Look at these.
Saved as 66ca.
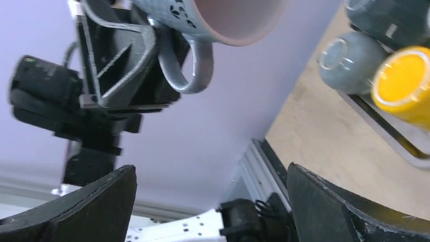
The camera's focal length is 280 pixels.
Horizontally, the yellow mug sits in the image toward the right.
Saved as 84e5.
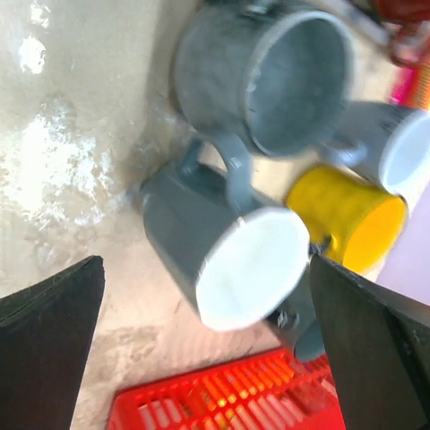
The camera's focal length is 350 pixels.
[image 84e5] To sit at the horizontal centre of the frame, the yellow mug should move left.
